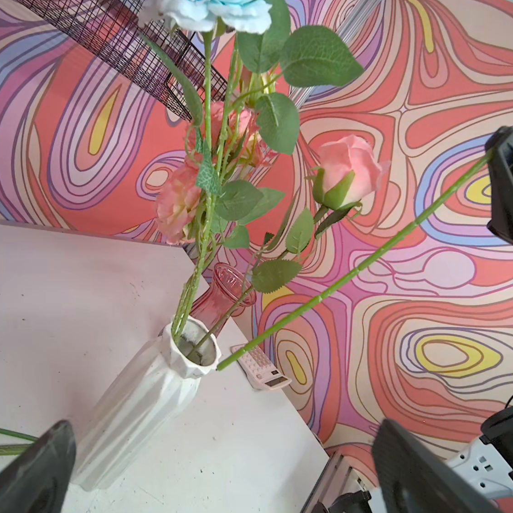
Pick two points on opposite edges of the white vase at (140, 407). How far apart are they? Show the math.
Physical size ≈ 7.2 cm
Opposite edges: (112, 382), (163, 426)
Size in the image = √((163 - 112)² + (426 - 382)²) = 67 px
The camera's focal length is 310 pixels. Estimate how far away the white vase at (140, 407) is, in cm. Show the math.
Distance from the camera = focal length · physical size / size in the image = 310 · 7.2 / 67 = 33.3 cm
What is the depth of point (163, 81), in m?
0.62
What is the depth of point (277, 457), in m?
0.64
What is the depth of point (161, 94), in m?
0.64
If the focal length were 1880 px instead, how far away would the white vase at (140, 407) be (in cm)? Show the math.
Distance from the camera = focal length · physical size / size in the image = 1880 · 7.2 / 67 = 202.0 cm
